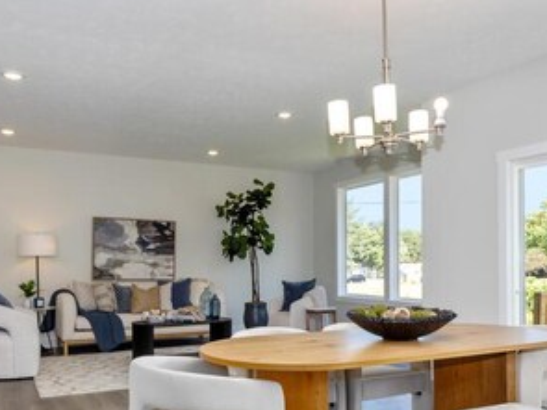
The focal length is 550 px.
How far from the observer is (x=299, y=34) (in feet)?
12.3

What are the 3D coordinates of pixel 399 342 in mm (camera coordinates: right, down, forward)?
(566, 621, 2437)

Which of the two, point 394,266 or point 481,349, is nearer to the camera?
point 481,349

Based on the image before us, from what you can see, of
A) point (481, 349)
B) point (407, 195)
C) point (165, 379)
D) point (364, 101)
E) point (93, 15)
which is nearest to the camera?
point (165, 379)

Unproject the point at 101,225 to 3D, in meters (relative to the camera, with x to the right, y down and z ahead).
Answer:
(-2.29, 0.29, 7.37)

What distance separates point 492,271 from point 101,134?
14.4ft

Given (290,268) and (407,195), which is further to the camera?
(290,268)

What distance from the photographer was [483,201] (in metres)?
4.61

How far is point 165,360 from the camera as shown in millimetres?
2238

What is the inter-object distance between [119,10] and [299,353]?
7.68ft

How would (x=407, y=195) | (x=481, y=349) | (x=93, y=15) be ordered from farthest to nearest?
(x=407, y=195) → (x=93, y=15) → (x=481, y=349)

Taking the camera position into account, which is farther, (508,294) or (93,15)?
(508,294)

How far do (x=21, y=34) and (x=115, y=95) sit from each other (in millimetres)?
1318

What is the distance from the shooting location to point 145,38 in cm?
377

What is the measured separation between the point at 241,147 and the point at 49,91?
2.67 meters

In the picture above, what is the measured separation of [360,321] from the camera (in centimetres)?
258

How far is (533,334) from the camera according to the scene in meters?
2.69

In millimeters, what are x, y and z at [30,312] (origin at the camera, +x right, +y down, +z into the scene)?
(-2325, 1041, 5208)

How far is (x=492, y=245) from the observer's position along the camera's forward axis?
14.6 feet

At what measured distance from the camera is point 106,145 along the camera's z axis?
22.7ft

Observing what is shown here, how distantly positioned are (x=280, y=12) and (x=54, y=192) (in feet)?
16.0

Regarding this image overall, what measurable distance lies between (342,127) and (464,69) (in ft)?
6.84

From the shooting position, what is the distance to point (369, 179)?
7.48 m
